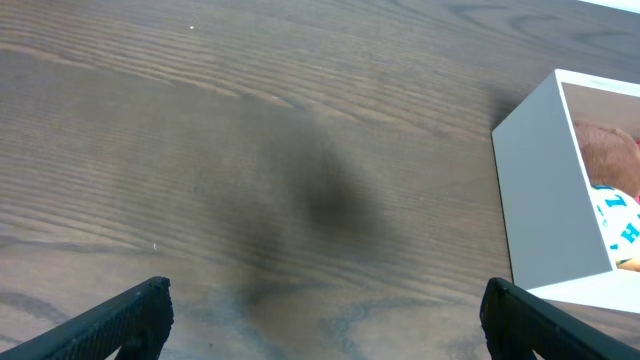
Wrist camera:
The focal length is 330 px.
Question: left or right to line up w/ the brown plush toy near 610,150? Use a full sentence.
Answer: With respect to the fingers, the brown plush toy near 610,150 is located on the right.

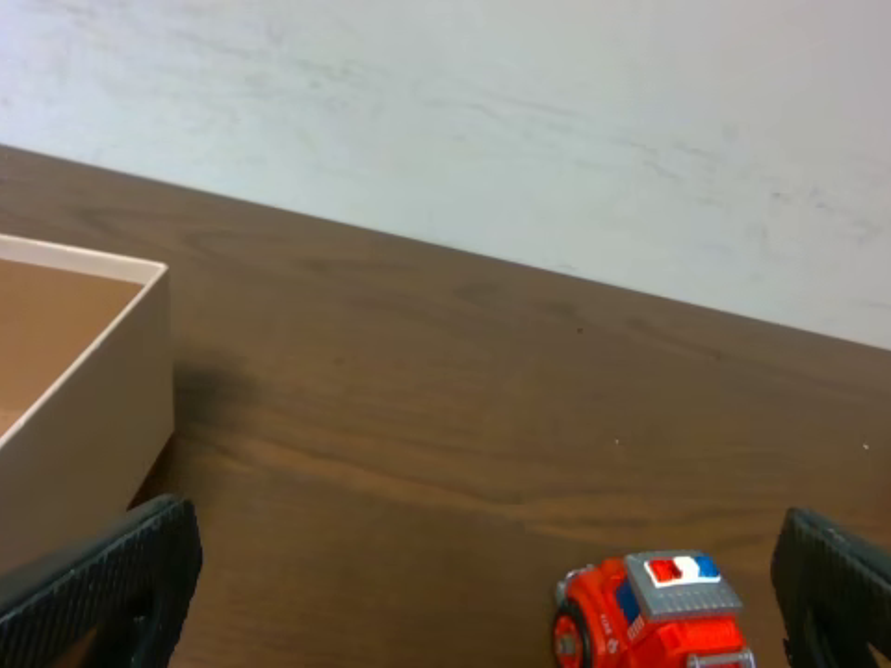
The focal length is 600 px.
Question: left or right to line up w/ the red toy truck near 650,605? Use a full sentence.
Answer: With respect to the fingers, the red toy truck near 650,605 is located on the right.

